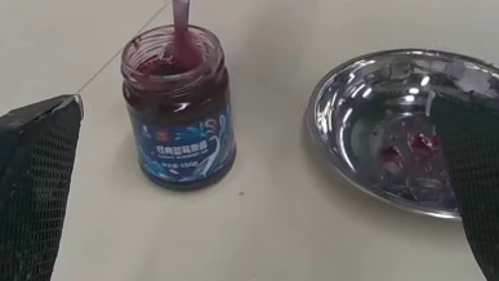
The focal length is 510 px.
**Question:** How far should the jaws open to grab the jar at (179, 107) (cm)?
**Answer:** 5.1 cm

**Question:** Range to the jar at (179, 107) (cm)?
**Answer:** 25.4 cm

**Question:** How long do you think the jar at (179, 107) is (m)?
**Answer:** 0.090 m

